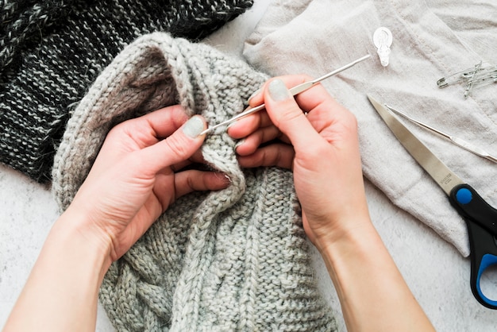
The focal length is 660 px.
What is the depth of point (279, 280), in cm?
50.1
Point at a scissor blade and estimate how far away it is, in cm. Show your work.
Position in the image: (418, 150)
Edge pixels: (367, 95), (453, 187)
Apparent size = √((453 − 367)² + (187 − 95)²) = 126 px
Real size ≈ 10.3 cm
Depth = focal length × real size / apparent size = 660 × 10.3 / 126 = 54.0 cm
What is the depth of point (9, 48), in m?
0.54
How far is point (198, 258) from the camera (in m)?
0.51
